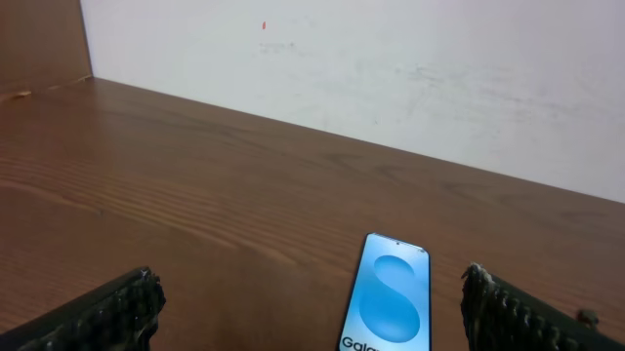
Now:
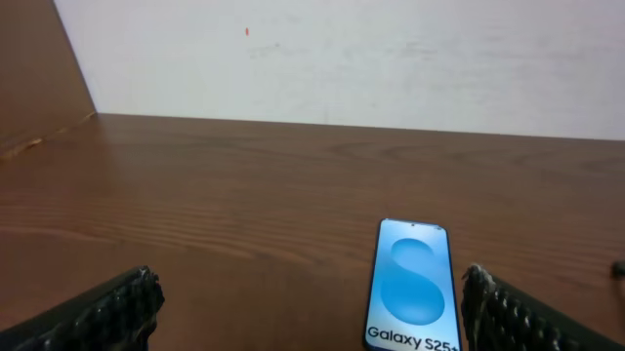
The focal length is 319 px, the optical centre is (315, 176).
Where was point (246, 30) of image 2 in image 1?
[263, 24]
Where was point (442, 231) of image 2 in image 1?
[425, 254]
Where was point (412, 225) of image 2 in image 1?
[397, 244]
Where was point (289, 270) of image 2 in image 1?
[271, 268]
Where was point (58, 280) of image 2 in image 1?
[27, 240]
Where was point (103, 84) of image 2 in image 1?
[106, 49]
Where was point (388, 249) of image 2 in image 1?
[371, 262]
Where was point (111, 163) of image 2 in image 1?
[102, 130]
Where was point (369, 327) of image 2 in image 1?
[344, 336]
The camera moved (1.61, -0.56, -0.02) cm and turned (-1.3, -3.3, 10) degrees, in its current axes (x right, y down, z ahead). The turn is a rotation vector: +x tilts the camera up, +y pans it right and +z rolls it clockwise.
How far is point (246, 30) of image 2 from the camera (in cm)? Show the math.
Match in image 1: (263, 24)
Lens distortion: small
Without the rotation = (263, 24) rotated by (1.3, 3.3, -10) degrees = (255, 26)
Parallax in x = 255 - 246 = 9 px, too small to triangulate
Depth by eye: about 54.0 cm
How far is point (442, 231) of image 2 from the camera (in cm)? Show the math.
Match in image 1: (425, 254)
Lens distortion: small
Without the rotation = (425, 254) rotated by (1.3, 3.3, -10) degrees = (457, 226)
Parallax in x = 457 - 442 = 15 px
Pixels from centre = 457 - 315 = 142 px
Depth = (focal length * move right - pixels from centre * move ahead) / parallax = (319 * 1.61 - 142 * (-0.02)) / 15 = (513.59 - (-2.84)) / 15 = 516.43 / 15 = 34.4 cm
